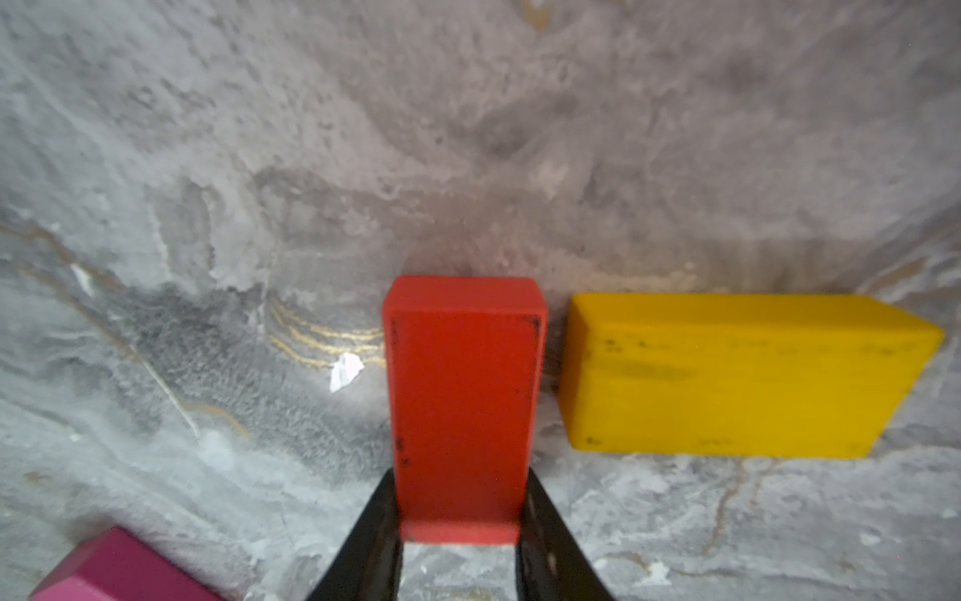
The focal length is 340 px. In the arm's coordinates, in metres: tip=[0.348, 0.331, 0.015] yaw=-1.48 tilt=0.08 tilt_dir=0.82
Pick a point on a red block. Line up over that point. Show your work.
Red block: at (478, 458)
Going straight down, the gripper lands at: (464, 485)
Error right in the picture ≈ 0.004 m
Error up in the picture ≈ 0.030 m
Picture right, in the arm's axes = (cos(yaw), sin(yaw)) = (cos(-1.48), sin(-1.48)) = (0.091, -0.996)
Picture up, in the arm's axes = (-sin(yaw), cos(yaw)) = (0.996, 0.091)
Move = error right × picture right + error up × picture up = 0.004 × (0.091, -0.996) + 0.030 × (0.996, 0.091) = (0.030, -0.001) m
Target = tip + move = (0.348, 0.331) + (0.030, -0.001) = (0.378, 0.330) m
Distance to move = √(0.030² + (-0.001)²) = 0.030 m
Already lined up (within 0.02 m)? 0.030 ≥ 0.02, so no
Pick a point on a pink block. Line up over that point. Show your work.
Pink block: at (111, 568)
Going straight down, the gripper lands at: (464, 485)
Error right in the picture ≈ -0.112 m
Error up in the picture ≈ -0.033 m
Picture right, in the arm's axes = (cos(yaw), sin(yaw)) = (cos(-1.48), sin(-1.48)) = (0.091, -0.996)
Picture up, in the arm's axes = (-sin(yaw), cos(yaw)) = (0.996, 0.091)
Move = error right × picture right + error up × picture up = -0.112 × (0.091, -0.996) + (-0.033) × (0.996, 0.091) = (-0.043, 0.109) m
Target = tip + move = (0.348, 0.331) + (-0.043, 0.109) = (0.305, 0.440) m
Distance to move = √((-0.043)² + 0.109²) = 0.117 m
Already lined up (within 0.02 m)? 0.117 ≥ 0.02, so no
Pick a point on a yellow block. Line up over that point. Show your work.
Yellow block: at (712, 374)
Going straight down, the gripper lands at: (464, 485)
Error right in the picture ≈ 0.046 m
Error up in the picture ≈ 0.049 m
Picture right, in the arm's axes = (cos(yaw), sin(yaw)) = (cos(-1.48), sin(-1.48)) = (0.091, -0.996)
Picture up, in the arm's axes = (-sin(yaw), cos(yaw)) = (0.996, 0.091)
Move = error right × picture right + error up × picture up = 0.046 × (0.091, -0.996) + 0.049 × (0.996, 0.091) = (0.053, -0.041) m
Target = tip + move = (0.348, 0.331) + (0.053, -0.041) = (0.401, 0.290) m
Distance to move = √(0.053² + (-0.041)²) = 0.067 m
Already lined up (within 0.02 m)? 0.067 ≥ 0.02, so no
